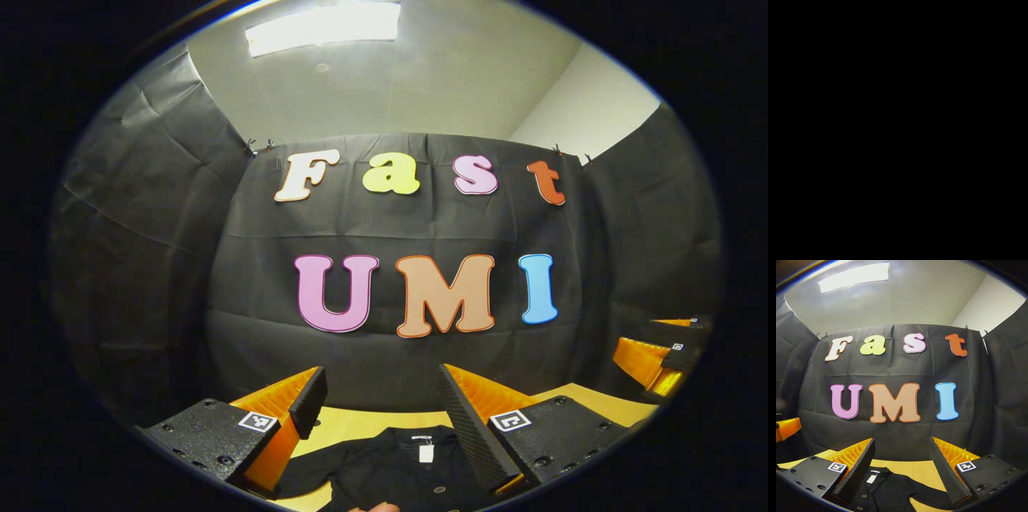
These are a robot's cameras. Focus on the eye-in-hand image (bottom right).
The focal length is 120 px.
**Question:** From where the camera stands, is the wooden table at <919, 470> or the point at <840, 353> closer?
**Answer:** wooden table at <919, 470>

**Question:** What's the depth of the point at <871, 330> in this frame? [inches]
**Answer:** 42.0

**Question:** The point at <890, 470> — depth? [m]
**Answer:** 0.519

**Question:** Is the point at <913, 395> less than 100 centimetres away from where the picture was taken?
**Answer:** yes

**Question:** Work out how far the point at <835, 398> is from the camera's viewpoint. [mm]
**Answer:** 812

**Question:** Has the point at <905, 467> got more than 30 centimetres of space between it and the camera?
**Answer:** yes

